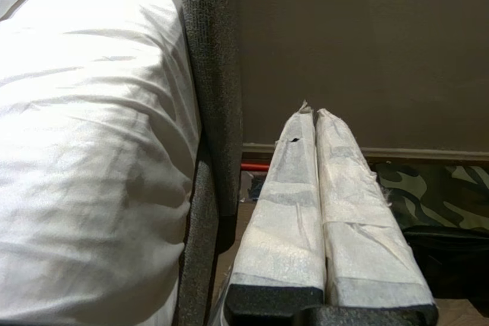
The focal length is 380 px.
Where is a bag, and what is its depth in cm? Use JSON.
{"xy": [475, 224], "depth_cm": 69.9}
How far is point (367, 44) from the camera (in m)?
0.792
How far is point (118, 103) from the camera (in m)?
0.336
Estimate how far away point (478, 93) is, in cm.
86.5
